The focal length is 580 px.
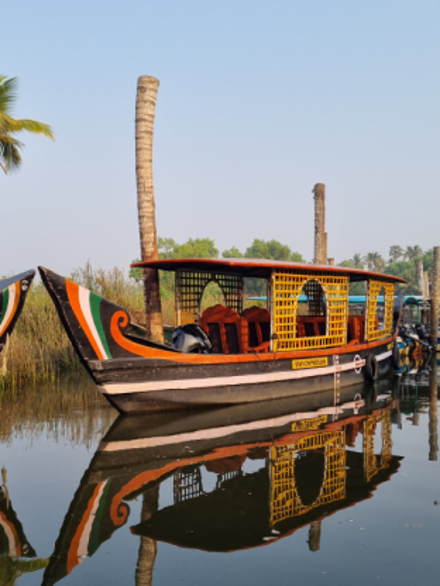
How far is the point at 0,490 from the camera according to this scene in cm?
546

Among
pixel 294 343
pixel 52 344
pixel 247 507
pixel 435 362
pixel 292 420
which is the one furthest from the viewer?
pixel 435 362

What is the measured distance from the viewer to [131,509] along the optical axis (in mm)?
4949

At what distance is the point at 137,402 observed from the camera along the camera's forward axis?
27.9ft

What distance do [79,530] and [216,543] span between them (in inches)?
43.7

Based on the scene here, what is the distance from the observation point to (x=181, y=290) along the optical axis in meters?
11.5

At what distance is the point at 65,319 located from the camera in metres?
7.74

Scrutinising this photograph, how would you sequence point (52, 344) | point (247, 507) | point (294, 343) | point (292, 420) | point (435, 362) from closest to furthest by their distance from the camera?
point (247, 507)
point (292, 420)
point (294, 343)
point (52, 344)
point (435, 362)

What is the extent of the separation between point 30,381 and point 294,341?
560cm

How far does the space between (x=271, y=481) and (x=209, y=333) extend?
17.8 feet

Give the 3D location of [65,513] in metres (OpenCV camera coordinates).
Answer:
(-1.33, 1.89, 4.84)

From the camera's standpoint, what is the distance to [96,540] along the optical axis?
4287 millimetres

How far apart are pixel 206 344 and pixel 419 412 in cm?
378

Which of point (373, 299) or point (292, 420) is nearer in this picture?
point (292, 420)

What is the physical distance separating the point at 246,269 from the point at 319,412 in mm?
3061

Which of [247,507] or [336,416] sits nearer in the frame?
[247,507]

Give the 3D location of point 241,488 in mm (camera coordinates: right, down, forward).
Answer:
(213, 1904, 5528)

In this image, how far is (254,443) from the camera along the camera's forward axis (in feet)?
23.9

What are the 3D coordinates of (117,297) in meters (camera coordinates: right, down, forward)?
(-2.58, 0.14, 14.59)

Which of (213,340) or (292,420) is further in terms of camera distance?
(213,340)

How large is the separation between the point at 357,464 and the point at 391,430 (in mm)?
2042

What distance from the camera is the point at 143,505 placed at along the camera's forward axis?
5.07m

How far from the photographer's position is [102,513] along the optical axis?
15.9 ft
